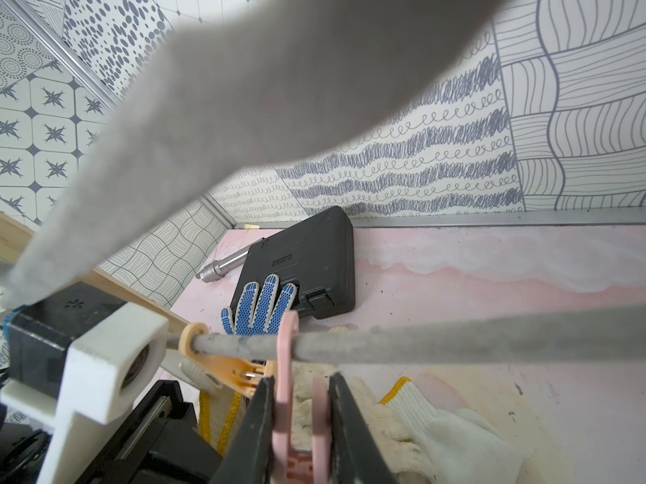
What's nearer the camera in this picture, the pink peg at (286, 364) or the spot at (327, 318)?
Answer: pink peg at (286, 364)
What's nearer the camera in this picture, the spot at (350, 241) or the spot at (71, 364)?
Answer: spot at (71, 364)
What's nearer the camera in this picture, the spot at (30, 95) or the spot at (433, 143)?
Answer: spot at (433, 143)
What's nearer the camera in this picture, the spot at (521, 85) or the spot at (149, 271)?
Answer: spot at (521, 85)
